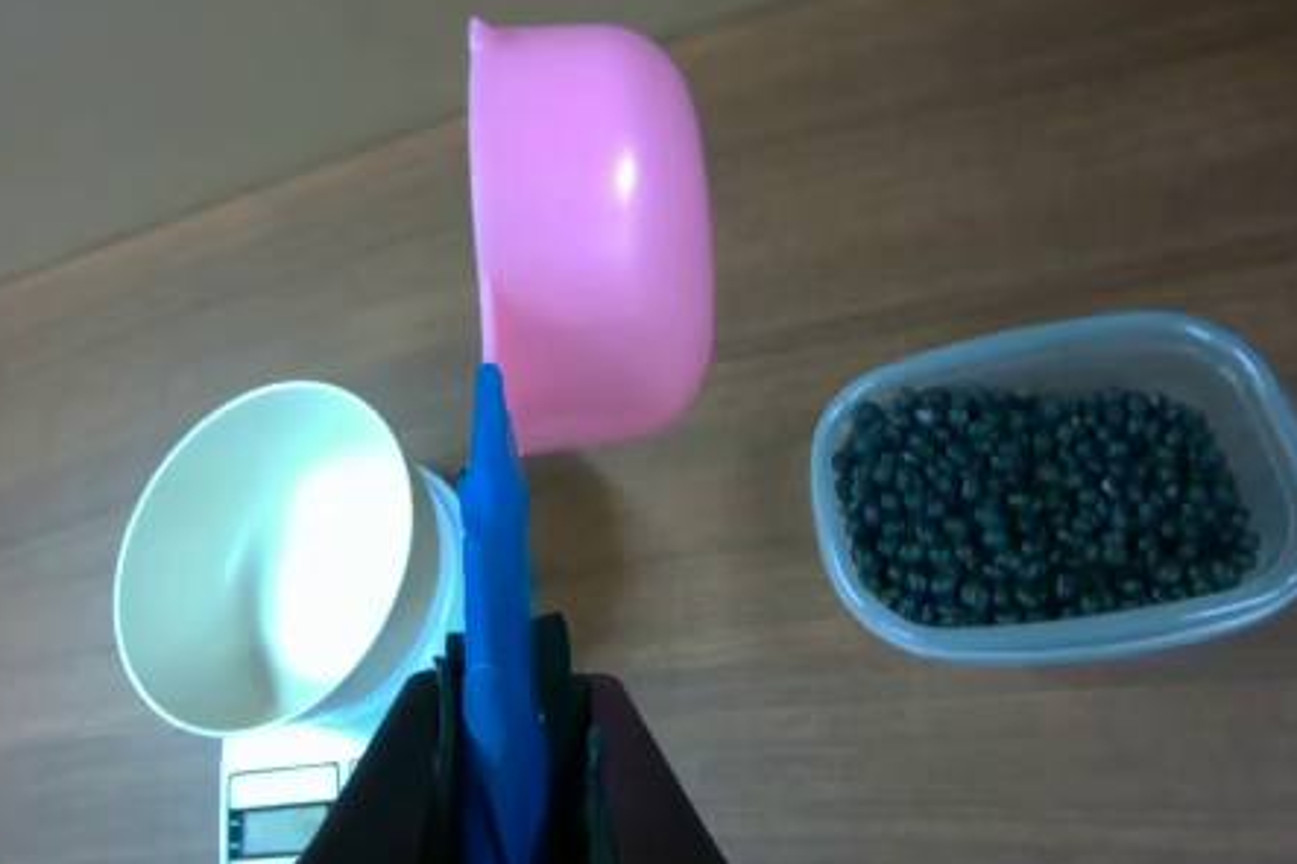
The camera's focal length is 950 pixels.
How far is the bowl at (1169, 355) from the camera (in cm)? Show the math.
Actual size ≈ 12.3 cm
Edge pixels: (1043, 325), (1099, 657)
Size in the image = √((1099 - 1043)² + (657 - 325)²) = 337 px
Distance = focal length × actual size / size in the image = 950 × 12.3 / 337 = 34.7 cm
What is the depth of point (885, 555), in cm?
35.7
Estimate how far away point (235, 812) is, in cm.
47.8
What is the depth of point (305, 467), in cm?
50.5
